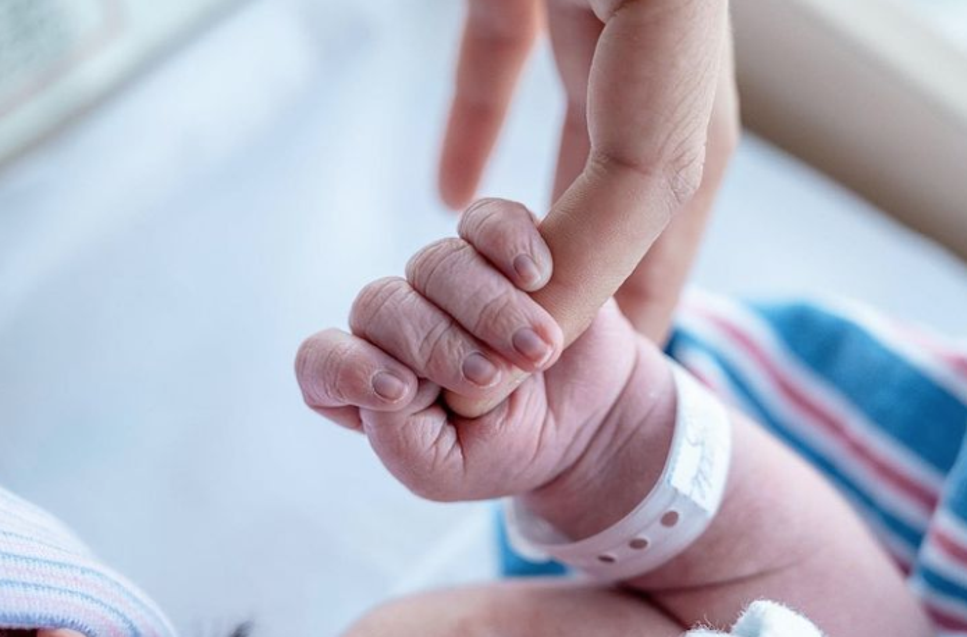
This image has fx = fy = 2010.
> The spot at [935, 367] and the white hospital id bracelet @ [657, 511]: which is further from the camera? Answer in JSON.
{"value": "spot at [935, 367]"}
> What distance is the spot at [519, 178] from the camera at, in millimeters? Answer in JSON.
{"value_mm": 441}
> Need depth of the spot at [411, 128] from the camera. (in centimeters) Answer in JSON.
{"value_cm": 44.7}
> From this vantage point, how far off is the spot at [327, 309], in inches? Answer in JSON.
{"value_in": 16.3}
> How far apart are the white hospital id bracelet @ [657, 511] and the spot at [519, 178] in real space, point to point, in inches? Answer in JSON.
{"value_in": 6.0}
